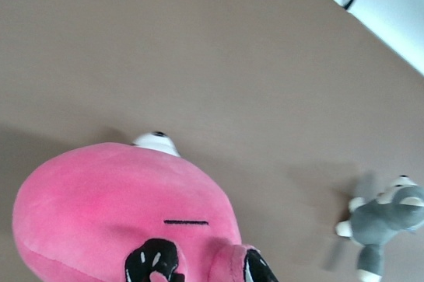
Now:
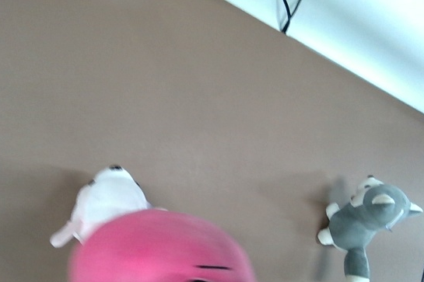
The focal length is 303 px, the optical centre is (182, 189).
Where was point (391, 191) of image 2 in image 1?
[423, 194]
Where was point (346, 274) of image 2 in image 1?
[357, 268]
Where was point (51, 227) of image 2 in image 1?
hidden
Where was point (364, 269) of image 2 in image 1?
[377, 266]
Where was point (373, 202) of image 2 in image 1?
[401, 202]
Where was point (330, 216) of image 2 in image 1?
[352, 209]
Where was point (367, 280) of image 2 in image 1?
[378, 277]
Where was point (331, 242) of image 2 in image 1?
[349, 235]
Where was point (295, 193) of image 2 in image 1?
[322, 182]
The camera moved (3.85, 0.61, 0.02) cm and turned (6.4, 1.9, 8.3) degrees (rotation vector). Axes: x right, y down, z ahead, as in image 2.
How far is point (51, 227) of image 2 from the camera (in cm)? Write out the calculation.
Same point in image 1: hidden, so can't triangulate
Depth ~ 50.3 cm
